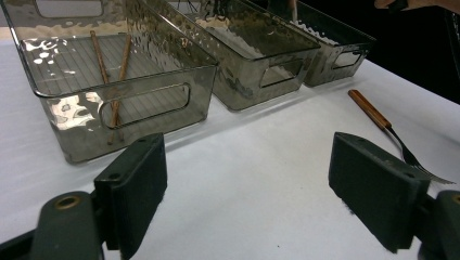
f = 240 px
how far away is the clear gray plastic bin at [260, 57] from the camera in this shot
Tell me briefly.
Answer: 11 inches.
